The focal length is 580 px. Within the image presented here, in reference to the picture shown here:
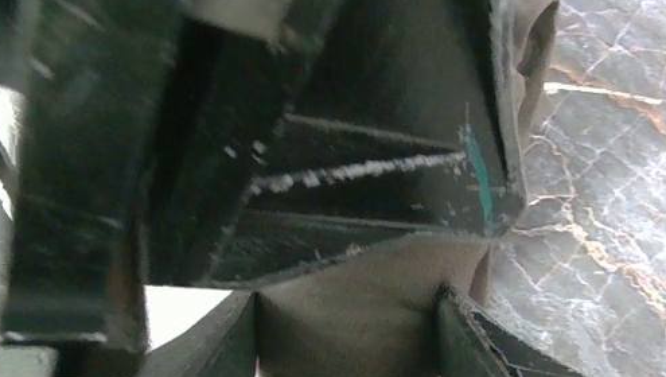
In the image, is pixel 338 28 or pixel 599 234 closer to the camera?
pixel 338 28

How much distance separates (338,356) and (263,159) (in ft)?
0.244

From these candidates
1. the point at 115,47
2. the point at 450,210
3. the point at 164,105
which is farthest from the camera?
the point at 450,210

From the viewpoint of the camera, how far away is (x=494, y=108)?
0.098 m

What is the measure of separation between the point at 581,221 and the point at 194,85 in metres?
0.130

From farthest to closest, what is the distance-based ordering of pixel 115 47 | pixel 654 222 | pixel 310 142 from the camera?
1. pixel 654 222
2. pixel 310 142
3. pixel 115 47

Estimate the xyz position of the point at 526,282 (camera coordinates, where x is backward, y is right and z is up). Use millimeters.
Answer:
(-161, 55, -26)

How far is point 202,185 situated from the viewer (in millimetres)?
73

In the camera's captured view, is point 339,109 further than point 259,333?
No

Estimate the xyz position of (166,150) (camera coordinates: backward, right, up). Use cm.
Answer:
(-7.0, -2.0, 0.4)

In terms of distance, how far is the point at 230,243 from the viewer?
9.5cm

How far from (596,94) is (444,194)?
0.254 feet

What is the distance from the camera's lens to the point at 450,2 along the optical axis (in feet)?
0.264

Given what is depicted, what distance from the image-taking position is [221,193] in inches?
2.97

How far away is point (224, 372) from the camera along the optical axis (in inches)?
4.03

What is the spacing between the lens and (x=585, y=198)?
0.161 meters

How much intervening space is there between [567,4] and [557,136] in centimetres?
3.9

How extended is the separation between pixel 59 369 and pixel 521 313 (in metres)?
0.128

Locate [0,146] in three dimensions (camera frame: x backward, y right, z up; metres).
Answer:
(-0.193, -0.107, 0.013)

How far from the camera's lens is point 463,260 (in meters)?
0.144

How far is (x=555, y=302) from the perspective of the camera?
6.25 inches

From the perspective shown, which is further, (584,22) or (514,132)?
(584,22)
